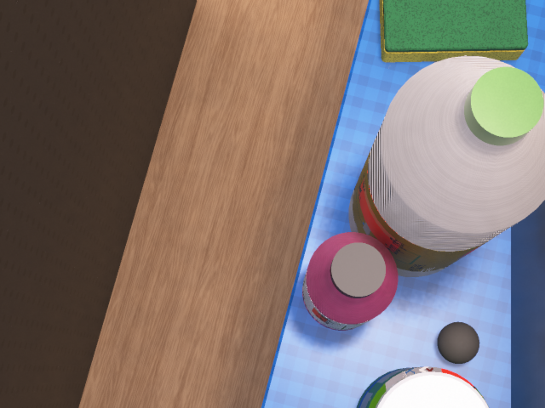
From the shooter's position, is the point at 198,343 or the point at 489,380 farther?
the point at 198,343

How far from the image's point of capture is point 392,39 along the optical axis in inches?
28.76

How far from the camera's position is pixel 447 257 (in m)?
0.61

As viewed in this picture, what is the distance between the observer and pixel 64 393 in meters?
1.43

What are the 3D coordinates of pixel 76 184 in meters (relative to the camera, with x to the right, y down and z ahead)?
(-0.219, -0.022, 1.182)

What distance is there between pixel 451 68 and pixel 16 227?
59.4cm

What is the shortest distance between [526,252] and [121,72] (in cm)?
69.4

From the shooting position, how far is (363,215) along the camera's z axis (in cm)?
64.8

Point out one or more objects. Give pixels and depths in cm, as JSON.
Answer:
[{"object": "bottle", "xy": [452, 163], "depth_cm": 47.3}]

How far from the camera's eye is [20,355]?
1.14m

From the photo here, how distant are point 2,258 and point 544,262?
0.53 metres

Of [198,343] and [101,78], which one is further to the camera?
[198,343]

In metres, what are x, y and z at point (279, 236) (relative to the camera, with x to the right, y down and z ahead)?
(0.011, 0.050, 1.607)

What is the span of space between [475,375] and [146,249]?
94.1 centimetres

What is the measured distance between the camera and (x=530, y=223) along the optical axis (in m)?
0.68

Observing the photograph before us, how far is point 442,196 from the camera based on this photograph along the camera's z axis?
1.609ft

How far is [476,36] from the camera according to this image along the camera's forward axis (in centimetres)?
73.1

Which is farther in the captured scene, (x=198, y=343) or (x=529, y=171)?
(x=198, y=343)
